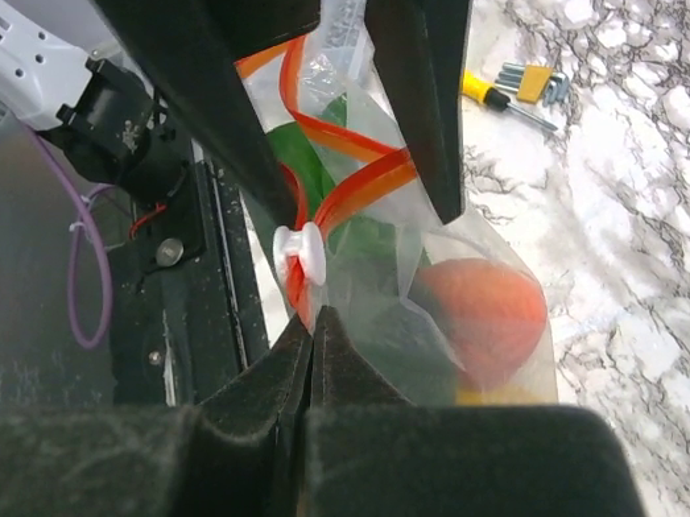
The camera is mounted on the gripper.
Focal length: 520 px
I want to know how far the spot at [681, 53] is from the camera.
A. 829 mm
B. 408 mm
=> B
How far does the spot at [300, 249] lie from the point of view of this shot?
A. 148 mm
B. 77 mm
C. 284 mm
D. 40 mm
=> A
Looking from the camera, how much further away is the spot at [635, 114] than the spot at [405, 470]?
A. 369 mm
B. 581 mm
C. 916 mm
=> A
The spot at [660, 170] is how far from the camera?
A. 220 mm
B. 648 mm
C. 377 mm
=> C
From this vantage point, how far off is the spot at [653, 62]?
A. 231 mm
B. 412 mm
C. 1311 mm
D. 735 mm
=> B
